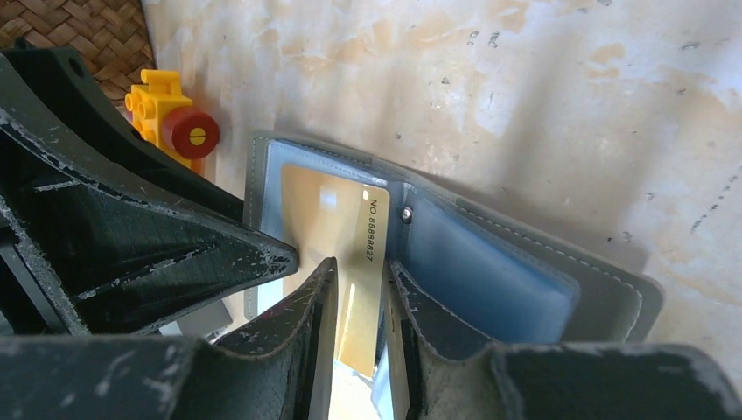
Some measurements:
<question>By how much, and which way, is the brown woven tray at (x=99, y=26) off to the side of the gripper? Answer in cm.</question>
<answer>left by 15.5</answer>
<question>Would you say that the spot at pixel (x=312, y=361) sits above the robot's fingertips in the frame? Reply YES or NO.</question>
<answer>NO</answer>
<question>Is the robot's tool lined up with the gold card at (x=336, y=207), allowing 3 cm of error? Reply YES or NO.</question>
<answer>YES</answer>
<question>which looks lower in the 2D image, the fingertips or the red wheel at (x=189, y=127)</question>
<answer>the fingertips</answer>
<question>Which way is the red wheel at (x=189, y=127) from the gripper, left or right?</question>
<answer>left</answer>
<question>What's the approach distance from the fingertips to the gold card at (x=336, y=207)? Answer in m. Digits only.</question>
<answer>0.017</answer>
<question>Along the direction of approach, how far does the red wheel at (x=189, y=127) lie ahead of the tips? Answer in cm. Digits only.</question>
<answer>8.3</answer>
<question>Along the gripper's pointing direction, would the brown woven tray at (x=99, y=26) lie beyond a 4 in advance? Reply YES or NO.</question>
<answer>YES</answer>
